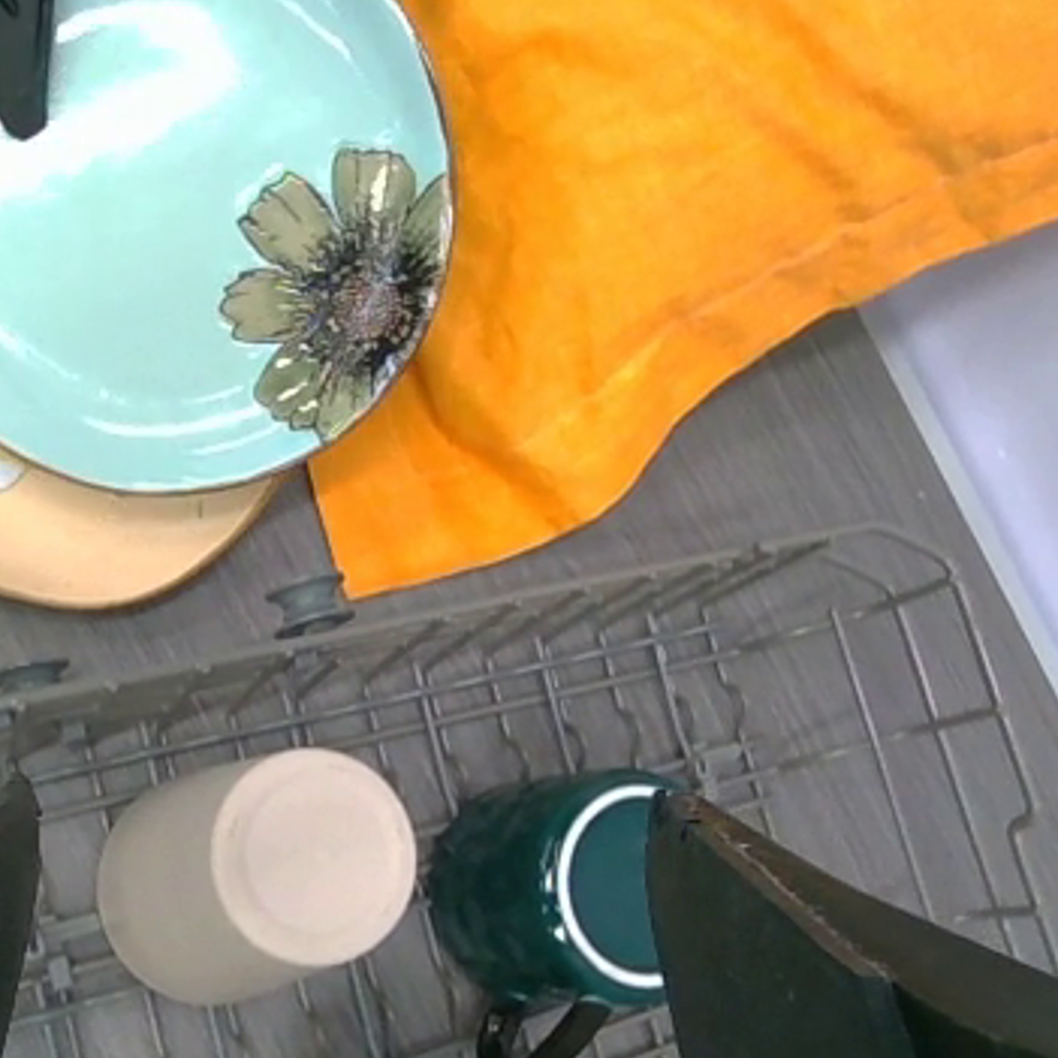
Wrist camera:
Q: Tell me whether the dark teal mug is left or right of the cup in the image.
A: right
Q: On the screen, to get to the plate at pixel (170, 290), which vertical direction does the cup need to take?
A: up
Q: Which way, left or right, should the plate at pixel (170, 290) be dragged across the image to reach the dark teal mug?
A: right
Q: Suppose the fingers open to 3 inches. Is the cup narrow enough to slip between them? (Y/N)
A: Y.
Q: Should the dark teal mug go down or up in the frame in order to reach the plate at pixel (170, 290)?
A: up
